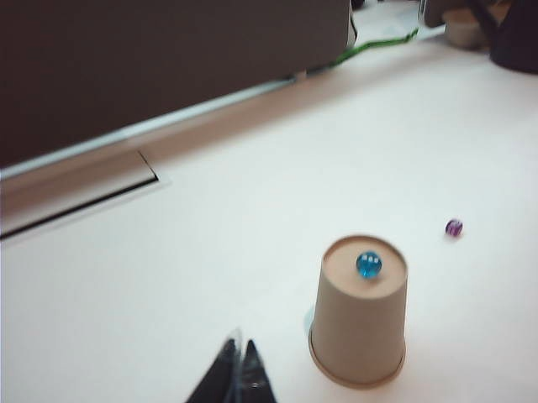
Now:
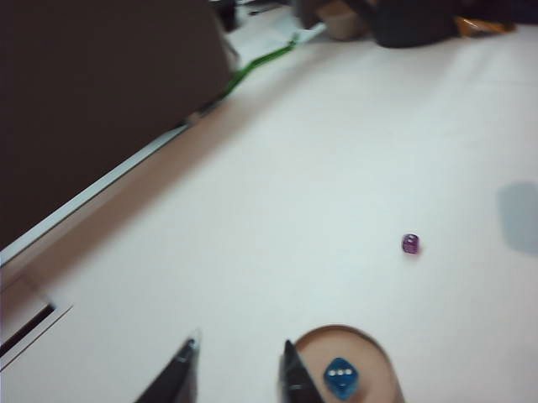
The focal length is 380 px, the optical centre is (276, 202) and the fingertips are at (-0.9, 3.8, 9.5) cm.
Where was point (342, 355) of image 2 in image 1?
[374, 255]
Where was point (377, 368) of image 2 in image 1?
[396, 270]
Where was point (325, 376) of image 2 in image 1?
[359, 259]
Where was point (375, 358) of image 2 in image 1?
[396, 264]
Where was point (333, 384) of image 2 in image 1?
[362, 265]
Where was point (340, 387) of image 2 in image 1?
[366, 269]
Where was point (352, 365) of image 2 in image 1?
[380, 259]
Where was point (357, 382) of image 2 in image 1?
[379, 272]
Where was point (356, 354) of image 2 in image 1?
[384, 258]
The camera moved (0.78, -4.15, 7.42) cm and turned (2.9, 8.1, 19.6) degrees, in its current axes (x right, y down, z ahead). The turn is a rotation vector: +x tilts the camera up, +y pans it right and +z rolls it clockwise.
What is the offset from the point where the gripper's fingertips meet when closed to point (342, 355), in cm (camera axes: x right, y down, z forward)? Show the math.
Match in image 1: (374, 255)
Lens distortion: small
With the camera's turn undone = (374, 255) rotated by (-2.9, -8.1, -19.6) degrees = (335, 246)
Parallax in y = 246 - 355 = -109 px
Pixels from centre = 246 - 202 = 44 px
Depth = (focal length * move down - pixels from centre * move ahead) / parallax = (380 * (-4.15) - 44 * 7.42) / (-109) = (-1577 - 326.48) / (-109) = -1903.48 / (-109) = 17.5 cm
Right of the camera = (x - centre x) * depth / focal length = (342 - 276) * 17.5 / 380 = 3.0 cm
Down from the camera = (y - centre y) * depth / focal length = (355 - 202) * 17.5 / 380 = 7.0 cm
From the fingertips = (right, down, depth) - fingertips = (3.0, 7.0, 17.5) - (-0.9, 3.8, 9.5) = (3.9, 3.2, 8.0) cm
Between the fingers? no
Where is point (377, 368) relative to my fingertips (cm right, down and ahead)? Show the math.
Match in image 1: (396, 270)
Lens distortion: small
With the camera's turn undone = (396, 270) rotated by (-2.9, -8.1, -19.6) degrees = (359, 253)
Parallax in y = 253 - 368 = -115 px
Pixels from centre = 253 - 202 = 51 px
Depth = (focal length * move down - pixels from centre * move ahead) / parallax = (380 * (-4.15) - 51 * 7.42) / (-115) = (-1577 - 378.42) / (-115) = -1955.42 / (-115) = 17.0 cm
Right of the camera = (x - centre x) * depth / focal length = (377 - 276) * 17.0 / 380 = 4.5 cm
Down from the camera = (y - centre y) * depth / focal length = (368 - 202) * 17.0 / 380 = 7.4 cm
From the fingertips = (right, down, depth) - fingertips = (4.5, 7.4, 17.0) - (-0.9, 3.8, 9.5) = (5.4, 3.6, 7.5) cm
Between the fingers? no
